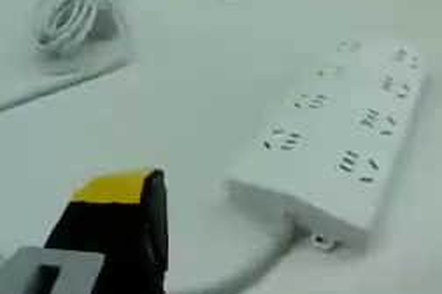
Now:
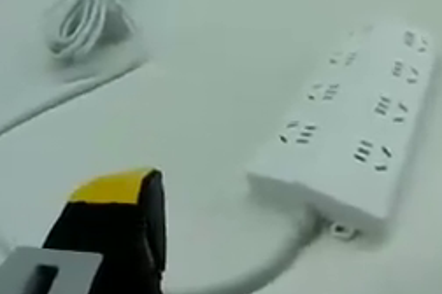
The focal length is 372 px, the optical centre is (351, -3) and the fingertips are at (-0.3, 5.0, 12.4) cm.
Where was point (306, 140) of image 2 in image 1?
[290, 148]
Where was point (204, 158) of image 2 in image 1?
[189, 160]
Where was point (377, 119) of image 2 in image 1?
[365, 131]
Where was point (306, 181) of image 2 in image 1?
[288, 189]
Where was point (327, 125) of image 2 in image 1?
[312, 134]
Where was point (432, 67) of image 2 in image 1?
[422, 84]
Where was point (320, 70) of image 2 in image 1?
[307, 81]
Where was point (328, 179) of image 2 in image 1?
[312, 188]
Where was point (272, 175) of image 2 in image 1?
[254, 182]
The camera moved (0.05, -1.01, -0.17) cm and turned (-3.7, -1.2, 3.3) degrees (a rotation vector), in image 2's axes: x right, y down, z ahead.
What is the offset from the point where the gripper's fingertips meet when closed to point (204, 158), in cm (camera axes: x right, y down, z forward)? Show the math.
Match in image 1: (189, 160)
Lens distortion: too large to triangulate
Depth ≈ 23.7 cm
Right of the camera ≈ -10.7 cm
Down from the camera ≈ 11.8 cm
From the fingertips = (right, down, depth) − fingertips = (-10.7, 11.8, 23.7) − (-0.3, 5.0, 12.4) = (-10.4, 6.8, 11.3) cm
Between the fingers? no
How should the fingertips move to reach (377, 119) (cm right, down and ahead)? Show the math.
Match in image 1: (365, 131)
Lens distortion: too large to triangulate
Depth ≈ 24.7 cm
Right of the camera ≈ 1.8 cm
Down from the camera ≈ 8.5 cm
From the fingertips = (right, down, depth) − fingertips = (1.8, 8.5, 24.7) − (-0.3, 5.0, 12.4) = (2.1, 3.5, 12.3) cm
Between the fingers? no
